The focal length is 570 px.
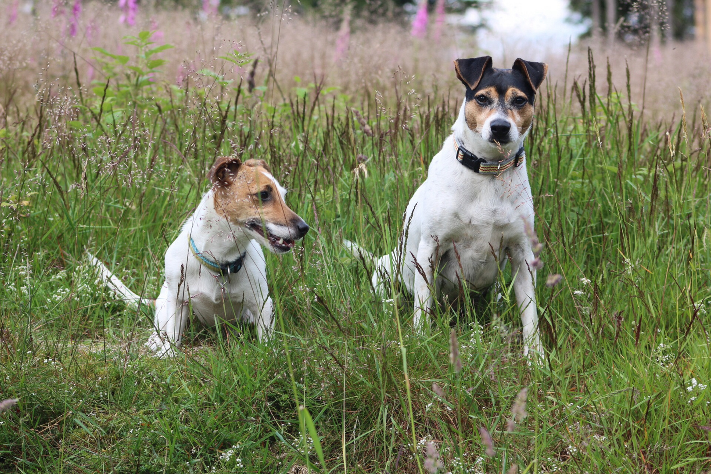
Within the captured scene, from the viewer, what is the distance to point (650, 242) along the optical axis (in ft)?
9.32

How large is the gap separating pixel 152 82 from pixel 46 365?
2553mm

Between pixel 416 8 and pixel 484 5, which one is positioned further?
pixel 416 8

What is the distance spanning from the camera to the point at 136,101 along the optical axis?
3.86m

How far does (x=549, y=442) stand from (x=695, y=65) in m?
5.67

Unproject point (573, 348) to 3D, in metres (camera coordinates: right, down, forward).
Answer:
(0.98, 0.50, 2.54)

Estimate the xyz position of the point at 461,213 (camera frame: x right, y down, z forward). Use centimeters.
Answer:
(52, -12, 279)

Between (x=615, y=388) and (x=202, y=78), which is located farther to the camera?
(x=202, y=78)

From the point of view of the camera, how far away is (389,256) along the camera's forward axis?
91.7 inches

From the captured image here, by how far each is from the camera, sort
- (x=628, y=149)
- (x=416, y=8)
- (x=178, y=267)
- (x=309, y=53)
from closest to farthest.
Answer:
1. (x=178, y=267)
2. (x=628, y=149)
3. (x=309, y=53)
4. (x=416, y=8)

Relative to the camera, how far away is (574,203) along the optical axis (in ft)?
11.7

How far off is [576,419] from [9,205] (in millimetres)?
2677

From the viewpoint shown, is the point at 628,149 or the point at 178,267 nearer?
the point at 178,267

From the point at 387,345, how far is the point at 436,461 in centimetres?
71

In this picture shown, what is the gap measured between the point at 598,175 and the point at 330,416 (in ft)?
8.17

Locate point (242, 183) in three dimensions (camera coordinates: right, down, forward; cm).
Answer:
(-58, -27, 288)

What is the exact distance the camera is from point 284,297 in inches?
106

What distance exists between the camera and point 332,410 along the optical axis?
6.98 feet

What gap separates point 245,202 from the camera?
282cm

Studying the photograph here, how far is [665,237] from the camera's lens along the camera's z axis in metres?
3.22

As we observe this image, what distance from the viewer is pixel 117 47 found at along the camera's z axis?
22.4ft

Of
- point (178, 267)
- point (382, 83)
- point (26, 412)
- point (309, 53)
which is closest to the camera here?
point (26, 412)

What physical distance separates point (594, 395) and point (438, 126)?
2087mm
